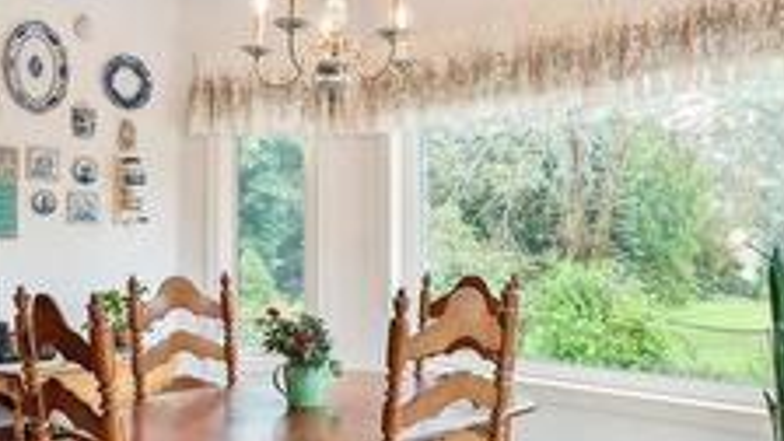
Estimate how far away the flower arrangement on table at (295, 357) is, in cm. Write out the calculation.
Edges: (289, 308), (311, 410)
Actual span ≈ 30.7 cm
Apparent span = √((311 − 289)² + (410 − 308)²) = 104 px
Focal length ≈ 800 px
Depth = focal length × actual span ÷ apparent span = 800 × 30.7 ÷ 104 = 236.2 cm
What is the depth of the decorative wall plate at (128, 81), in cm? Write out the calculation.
Edges: (128, 53), (128, 110)
Actual span ≈ 28.9 cm
Apparent span = 110 − 53 = 57 px
Depth = focal length × actual span ÷ apparent span = 800 × 28.9 ÷ 57 = 405.6 cm
